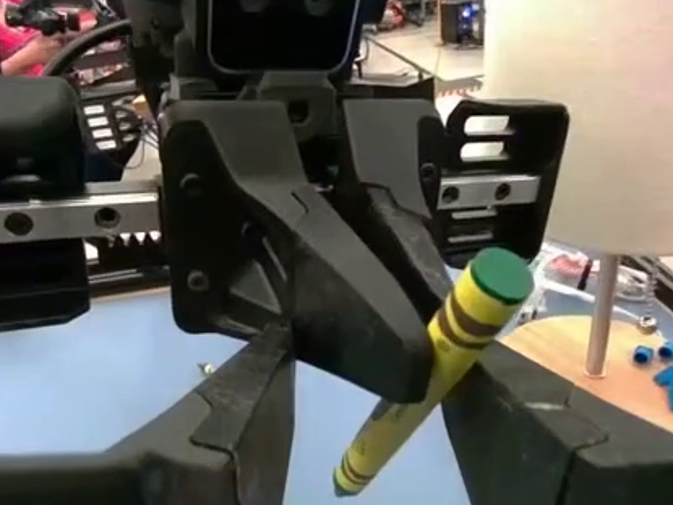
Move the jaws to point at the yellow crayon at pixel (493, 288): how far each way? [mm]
right 12 mm, then up 30 mm

